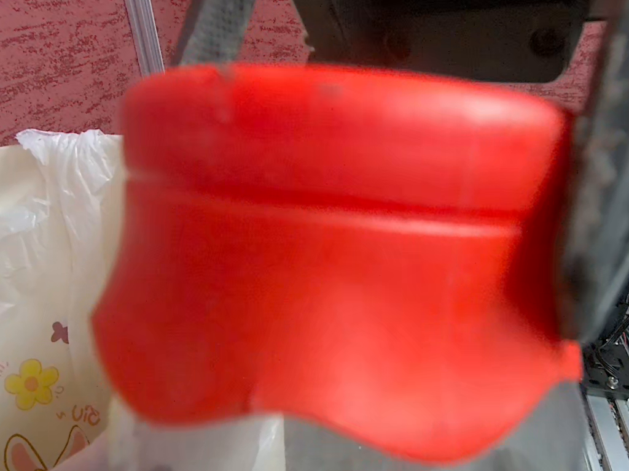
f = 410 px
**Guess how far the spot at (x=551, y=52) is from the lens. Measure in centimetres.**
9.9 centimetres.

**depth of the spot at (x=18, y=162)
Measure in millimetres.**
278 millimetres.

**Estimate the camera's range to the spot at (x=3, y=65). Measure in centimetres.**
56.7 centimetres.

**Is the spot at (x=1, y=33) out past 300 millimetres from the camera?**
Yes.

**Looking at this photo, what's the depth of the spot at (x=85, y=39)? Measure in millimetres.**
694 millimetres.

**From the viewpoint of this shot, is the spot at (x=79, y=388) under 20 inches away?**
Yes.

